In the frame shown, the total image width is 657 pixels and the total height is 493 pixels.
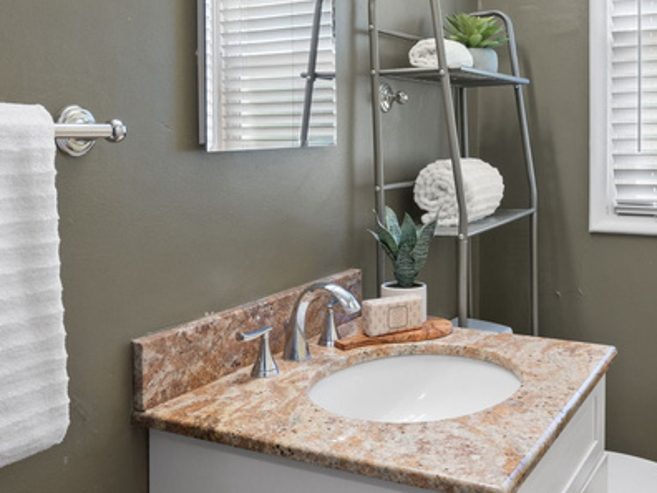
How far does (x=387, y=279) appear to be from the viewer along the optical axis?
6.12ft

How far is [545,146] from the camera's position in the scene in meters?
2.29

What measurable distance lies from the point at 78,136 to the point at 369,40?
33.7 inches

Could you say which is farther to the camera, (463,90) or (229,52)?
(463,90)

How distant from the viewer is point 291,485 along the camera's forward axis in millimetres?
1129

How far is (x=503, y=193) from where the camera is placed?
226 cm

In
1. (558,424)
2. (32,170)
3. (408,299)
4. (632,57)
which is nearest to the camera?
(32,170)

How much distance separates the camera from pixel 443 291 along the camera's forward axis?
2172mm

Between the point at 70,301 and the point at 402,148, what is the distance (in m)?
1.00

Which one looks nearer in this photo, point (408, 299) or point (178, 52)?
point (178, 52)

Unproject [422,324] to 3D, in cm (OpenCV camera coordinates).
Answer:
(19, 14, 160)

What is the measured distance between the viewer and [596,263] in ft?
7.42

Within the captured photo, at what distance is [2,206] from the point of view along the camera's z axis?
0.91 meters

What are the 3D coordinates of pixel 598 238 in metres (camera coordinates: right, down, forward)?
(0.76, -0.03, 2.25)

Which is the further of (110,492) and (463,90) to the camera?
(463,90)

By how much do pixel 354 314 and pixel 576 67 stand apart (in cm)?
115

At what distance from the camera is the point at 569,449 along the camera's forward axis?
1.30m

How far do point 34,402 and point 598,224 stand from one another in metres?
1.69

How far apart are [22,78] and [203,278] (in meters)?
0.45

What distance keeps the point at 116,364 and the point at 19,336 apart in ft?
0.97

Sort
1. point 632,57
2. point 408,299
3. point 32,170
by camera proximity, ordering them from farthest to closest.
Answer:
1. point 632,57
2. point 408,299
3. point 32,170

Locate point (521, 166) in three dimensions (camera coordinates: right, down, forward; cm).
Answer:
(57, -24, 232)

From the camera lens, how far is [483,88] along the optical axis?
231cm
